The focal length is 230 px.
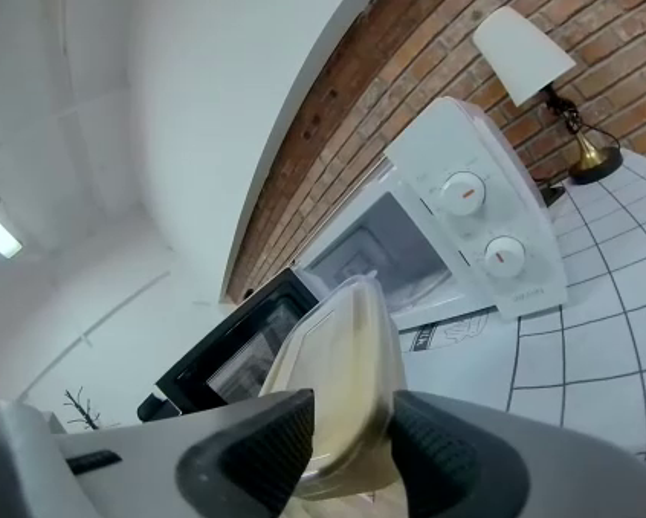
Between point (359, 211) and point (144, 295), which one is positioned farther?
point (144, 295)

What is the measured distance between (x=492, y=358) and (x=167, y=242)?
10.611 feet

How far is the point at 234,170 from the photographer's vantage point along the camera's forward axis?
3.295ft

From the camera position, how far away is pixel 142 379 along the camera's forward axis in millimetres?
1954

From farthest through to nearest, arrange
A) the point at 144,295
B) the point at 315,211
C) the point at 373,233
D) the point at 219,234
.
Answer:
the point at 144,295
the point at 219,234
the point at 315,211
the point at 373,233

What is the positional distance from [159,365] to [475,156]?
295.0 centimetres

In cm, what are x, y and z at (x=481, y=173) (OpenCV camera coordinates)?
(13.4, -7.7, 16.8)

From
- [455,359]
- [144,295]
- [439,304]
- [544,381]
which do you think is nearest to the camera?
[544,381]

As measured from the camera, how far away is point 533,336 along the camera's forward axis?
0.182m

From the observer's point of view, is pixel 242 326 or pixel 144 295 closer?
pixel 242 326

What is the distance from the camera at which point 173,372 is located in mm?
351

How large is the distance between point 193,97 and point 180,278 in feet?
7.105

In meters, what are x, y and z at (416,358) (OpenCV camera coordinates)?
(0.148, 0.158, 0.328)

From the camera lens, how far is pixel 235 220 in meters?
1.236

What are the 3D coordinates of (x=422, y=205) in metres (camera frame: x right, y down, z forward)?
(0.116, -0.065, 0.257)

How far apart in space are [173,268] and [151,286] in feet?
1.074

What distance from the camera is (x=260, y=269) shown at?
1.729 m

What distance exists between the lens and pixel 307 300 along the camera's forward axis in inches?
19.36

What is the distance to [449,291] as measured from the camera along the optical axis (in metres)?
0.315

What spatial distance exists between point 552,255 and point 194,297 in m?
2.932

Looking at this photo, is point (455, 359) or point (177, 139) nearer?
point (455, 359)

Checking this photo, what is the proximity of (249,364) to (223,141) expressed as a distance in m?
0.938

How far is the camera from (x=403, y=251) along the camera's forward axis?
632mm
